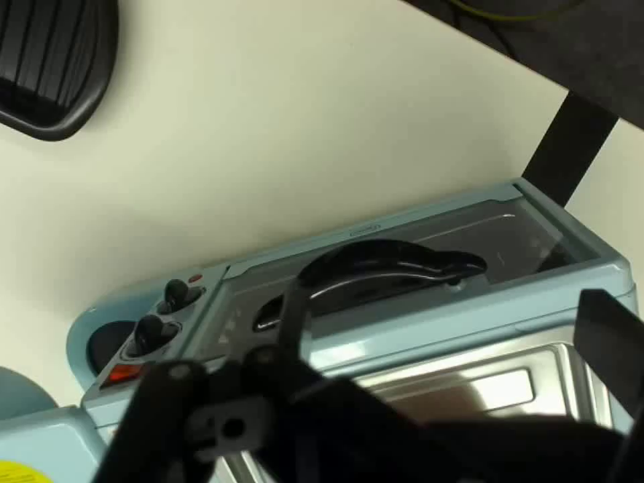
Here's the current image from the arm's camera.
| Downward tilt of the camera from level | 67 degrees |
